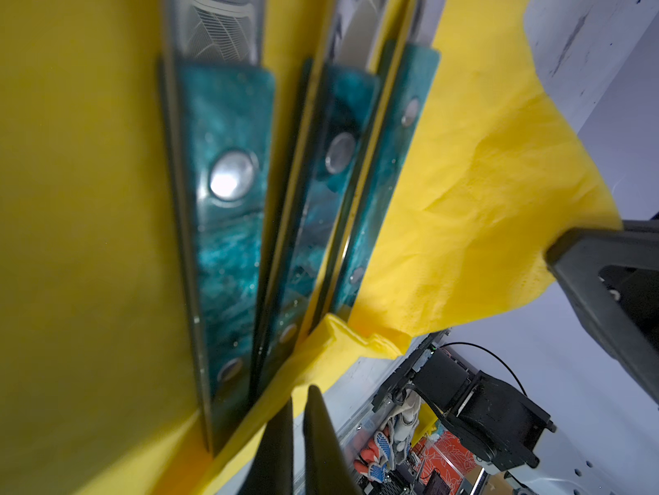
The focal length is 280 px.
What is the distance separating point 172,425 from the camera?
7.1cm

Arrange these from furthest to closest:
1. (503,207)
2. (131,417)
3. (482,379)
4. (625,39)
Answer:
1. (482,379)
2. (625,39)
3. (503,207)
4. (131,417)

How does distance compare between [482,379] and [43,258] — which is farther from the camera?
[482,379]

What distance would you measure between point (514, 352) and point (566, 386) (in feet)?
0.299

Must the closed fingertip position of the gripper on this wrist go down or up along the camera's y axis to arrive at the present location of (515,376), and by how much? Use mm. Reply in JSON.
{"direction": "down", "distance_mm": 191}

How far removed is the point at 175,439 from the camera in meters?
0.074

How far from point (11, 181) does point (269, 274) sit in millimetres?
43

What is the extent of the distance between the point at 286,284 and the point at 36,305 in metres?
0.041

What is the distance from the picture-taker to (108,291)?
4.1 cm

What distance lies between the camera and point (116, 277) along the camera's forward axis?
0.041 meters

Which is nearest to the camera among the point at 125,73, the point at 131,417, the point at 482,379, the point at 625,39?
the point at 125,73

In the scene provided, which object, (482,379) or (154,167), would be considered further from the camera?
(482,379)

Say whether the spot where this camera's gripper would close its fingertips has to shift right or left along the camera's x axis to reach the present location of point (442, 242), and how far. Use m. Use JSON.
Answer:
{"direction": "right", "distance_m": 0.057}

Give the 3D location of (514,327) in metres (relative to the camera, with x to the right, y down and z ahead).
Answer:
(0.384, 0.157, 0.633)

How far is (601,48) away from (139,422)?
0.357 meters

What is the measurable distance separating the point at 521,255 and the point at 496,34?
2.93 inches

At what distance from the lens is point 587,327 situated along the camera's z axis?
0.132m

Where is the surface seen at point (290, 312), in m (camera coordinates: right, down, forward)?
(-0.010, 0.015, 0.068)

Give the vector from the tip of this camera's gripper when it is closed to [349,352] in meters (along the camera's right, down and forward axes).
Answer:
(0.018, -0.014, 0.010)

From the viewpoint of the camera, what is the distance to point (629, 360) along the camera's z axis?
124 millimetres

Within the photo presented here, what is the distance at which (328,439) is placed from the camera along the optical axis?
0.071m

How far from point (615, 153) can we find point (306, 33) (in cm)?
59.5

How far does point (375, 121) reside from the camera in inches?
2.51

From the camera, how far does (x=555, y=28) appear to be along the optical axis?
0.133 metres

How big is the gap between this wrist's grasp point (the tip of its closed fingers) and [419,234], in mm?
75

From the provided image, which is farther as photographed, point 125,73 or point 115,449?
point 115,449

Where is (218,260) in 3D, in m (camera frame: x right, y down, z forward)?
(-0.018, 0.002, 0.043)
